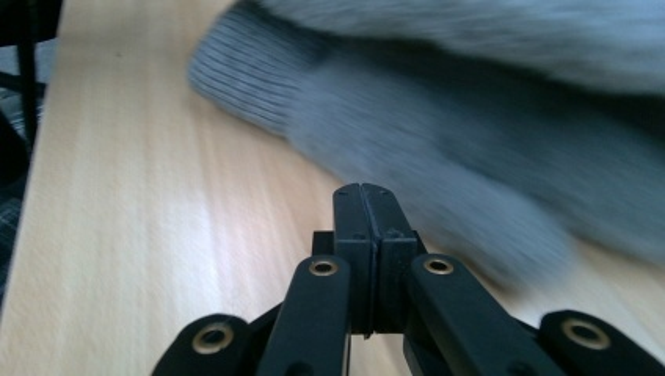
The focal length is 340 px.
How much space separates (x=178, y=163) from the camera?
0.529 feet

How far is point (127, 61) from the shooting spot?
0.21 meters

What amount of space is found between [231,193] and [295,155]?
0.110 ft

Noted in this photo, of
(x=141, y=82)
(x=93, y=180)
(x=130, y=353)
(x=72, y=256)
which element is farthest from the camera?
(x=141, y=82)

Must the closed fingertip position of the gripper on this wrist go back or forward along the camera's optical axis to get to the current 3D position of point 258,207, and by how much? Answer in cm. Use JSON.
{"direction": "forward", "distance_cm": 3.2}

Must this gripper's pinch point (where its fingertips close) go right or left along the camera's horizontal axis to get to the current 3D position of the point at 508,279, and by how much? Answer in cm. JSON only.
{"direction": "right", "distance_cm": 4.4}

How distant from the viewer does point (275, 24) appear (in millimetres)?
178

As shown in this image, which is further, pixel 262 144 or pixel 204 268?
pixel 262 144

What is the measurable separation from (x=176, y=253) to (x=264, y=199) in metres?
0.04

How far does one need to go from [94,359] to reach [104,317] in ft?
0.05

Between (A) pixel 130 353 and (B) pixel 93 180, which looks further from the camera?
(B) pixel 93 180

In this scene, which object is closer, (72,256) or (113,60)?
(72,256)

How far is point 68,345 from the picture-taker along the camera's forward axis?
12.1cm

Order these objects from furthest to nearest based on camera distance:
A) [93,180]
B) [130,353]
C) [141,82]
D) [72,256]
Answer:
1. [141,82]
2. [93,180]
3. [72,256]
4. [130,353]

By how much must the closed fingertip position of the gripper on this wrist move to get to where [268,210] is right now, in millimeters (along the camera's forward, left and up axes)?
(31, 35, -3)

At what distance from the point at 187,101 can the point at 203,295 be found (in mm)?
109

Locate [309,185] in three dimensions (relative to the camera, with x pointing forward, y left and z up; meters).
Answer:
(0.148, 0.010, 0.001)

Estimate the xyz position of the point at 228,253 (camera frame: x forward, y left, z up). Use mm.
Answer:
(134, 41, -26)

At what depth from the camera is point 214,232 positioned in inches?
5.50

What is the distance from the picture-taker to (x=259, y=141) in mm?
164

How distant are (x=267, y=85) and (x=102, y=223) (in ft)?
0.32

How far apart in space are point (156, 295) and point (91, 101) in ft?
0.42

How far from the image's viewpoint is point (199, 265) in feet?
0.43

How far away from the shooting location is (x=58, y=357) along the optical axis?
11.9cm

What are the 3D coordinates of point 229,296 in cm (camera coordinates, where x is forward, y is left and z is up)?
(12.5, 3.8, -4.0)

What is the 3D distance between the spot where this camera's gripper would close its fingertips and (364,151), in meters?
0.03

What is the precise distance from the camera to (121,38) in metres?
0.22
